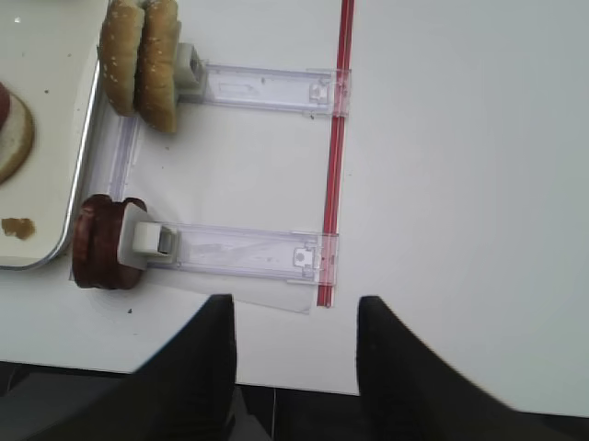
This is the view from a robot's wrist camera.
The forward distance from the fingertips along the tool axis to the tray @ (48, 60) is 28 cm.
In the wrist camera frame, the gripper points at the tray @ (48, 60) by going up.
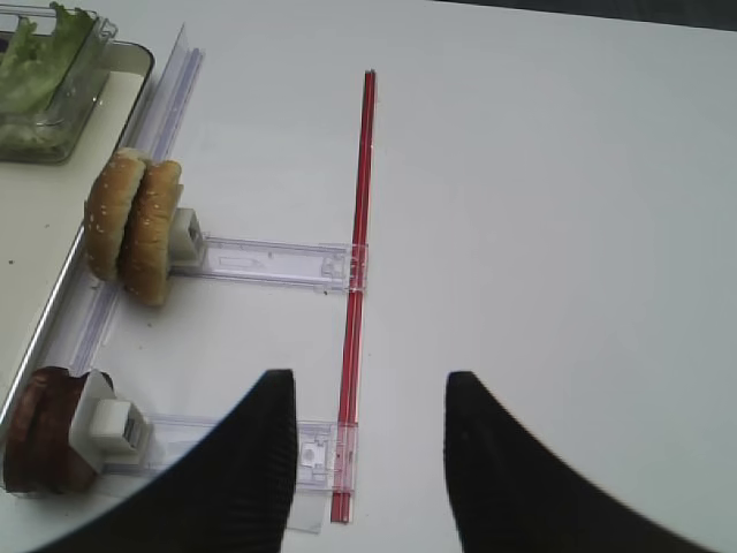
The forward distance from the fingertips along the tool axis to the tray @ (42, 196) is 31 cm.
